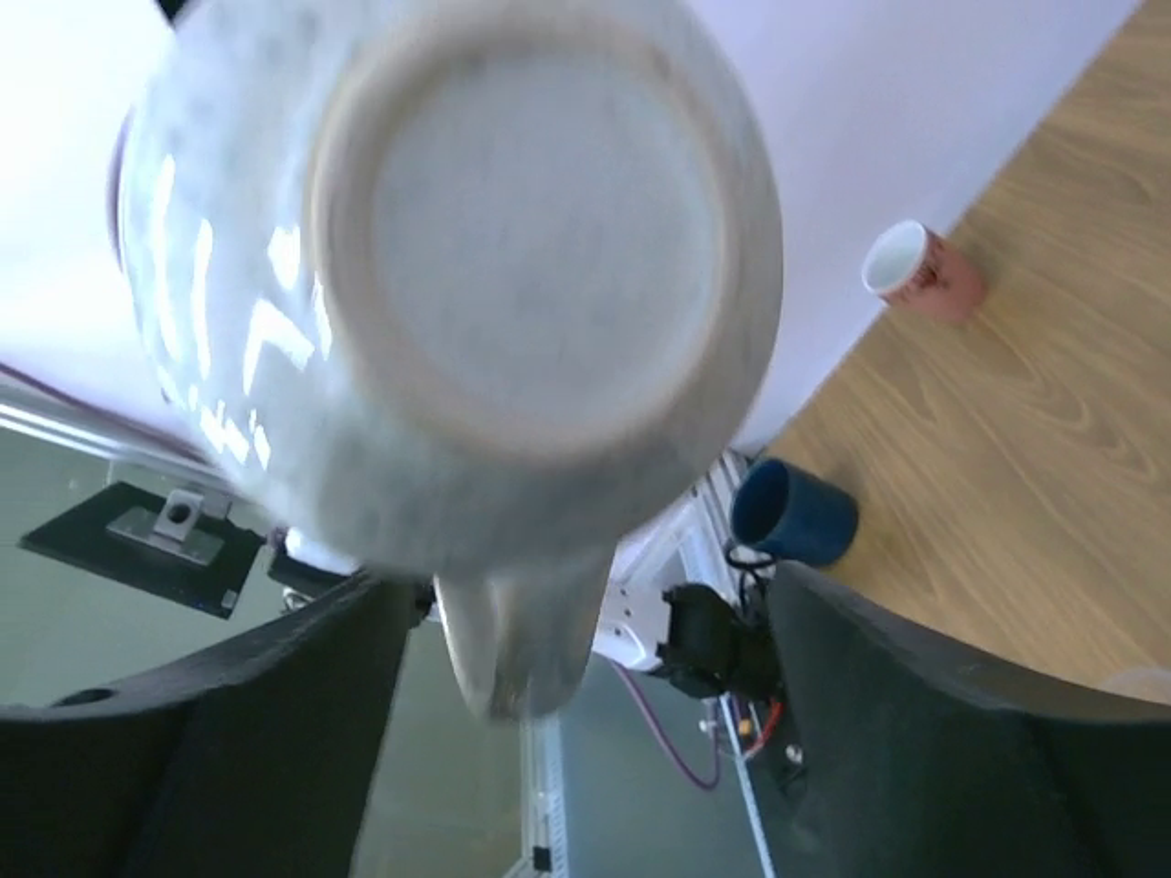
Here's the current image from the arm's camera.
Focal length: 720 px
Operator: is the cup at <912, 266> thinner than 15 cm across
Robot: Yep.
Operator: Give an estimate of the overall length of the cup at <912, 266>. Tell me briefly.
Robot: A ruler laid along the cup at <912, 266> would read about 10.2 cm.
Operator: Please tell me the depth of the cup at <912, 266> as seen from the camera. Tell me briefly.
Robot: The cup at <912, 266> has a depth from the camera of 58.7 cm.
